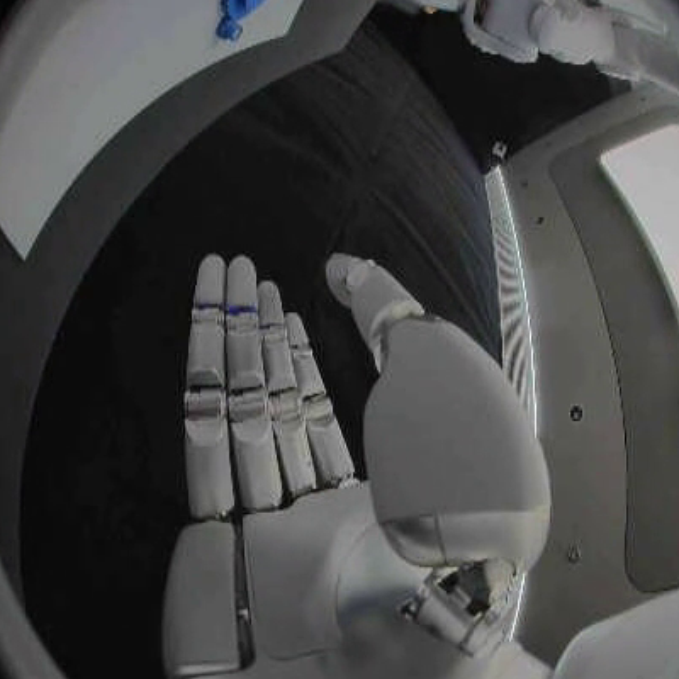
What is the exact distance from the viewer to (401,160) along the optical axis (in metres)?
1.05

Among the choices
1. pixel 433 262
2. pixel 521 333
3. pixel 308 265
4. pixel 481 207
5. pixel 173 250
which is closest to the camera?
pixel 173 250

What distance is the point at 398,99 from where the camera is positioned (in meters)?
1.27

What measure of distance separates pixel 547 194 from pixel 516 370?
138.3 centimetres

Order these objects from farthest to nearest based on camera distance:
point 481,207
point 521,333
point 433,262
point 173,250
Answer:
point 481,207 > point 521,333 > point 433,262 > point 173,250

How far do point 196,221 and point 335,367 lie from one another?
1.510 ft

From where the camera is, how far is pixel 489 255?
1.54 metres

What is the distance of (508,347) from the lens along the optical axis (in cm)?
129.8

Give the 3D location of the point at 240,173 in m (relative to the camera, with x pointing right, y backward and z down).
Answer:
(-0.282, -0.556, -0.371)

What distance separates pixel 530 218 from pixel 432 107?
48.19 inches

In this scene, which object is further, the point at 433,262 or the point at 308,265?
the point at 433,262

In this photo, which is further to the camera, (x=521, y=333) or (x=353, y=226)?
(x=521, y=333)

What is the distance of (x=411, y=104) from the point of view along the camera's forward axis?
1386 mm

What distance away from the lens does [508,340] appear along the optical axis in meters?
1.32

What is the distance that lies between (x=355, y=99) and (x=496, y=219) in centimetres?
163.8

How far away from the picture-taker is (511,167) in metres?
1.81

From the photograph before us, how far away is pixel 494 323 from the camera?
131.0cm

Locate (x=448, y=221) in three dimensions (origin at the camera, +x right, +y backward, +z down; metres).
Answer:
(0.637, -1.201, -0.569)

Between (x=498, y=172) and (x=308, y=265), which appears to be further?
(x=498, y=172)

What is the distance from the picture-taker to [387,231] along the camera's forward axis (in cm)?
84.6

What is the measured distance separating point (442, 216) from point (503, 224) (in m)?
1.13

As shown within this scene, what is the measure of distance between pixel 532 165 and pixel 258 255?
2655 mm

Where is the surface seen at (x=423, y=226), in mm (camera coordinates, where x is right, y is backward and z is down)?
(397, -1013, -440)
